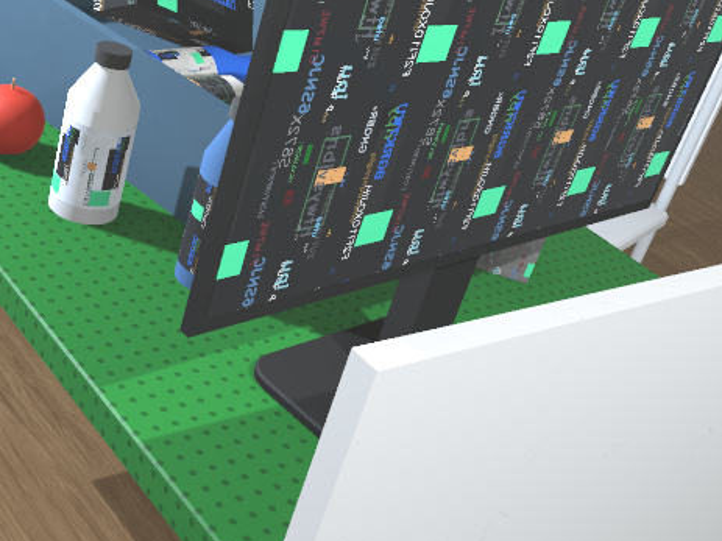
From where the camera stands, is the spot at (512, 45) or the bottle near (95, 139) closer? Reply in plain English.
Closer: the spot at (512, 45)
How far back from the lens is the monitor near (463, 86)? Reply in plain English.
It's about 686 millimetres away.
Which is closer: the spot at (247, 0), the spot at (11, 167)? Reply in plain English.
The spot at (11, 167), I think.
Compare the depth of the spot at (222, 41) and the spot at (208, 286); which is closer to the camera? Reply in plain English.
The spot at (208, 286) is nearer.
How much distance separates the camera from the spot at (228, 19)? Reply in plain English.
Looks like 1253 millimetres.
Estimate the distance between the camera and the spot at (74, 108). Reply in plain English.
Estimated at 916 millimetres.
